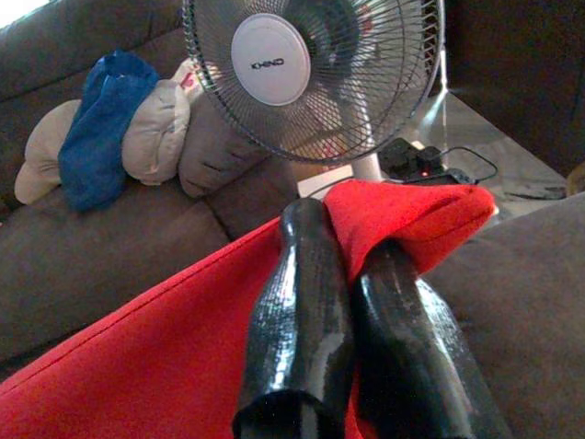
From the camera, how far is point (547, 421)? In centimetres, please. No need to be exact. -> Approximately 27 cm
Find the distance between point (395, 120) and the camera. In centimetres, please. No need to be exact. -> Approximately 48 cm
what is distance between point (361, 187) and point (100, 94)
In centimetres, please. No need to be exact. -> Approximately 94 cm
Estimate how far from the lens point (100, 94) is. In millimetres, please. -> Approximately 854 mm
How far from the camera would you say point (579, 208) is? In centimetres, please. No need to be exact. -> Approximately 36 cm
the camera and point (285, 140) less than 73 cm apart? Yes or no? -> Yes
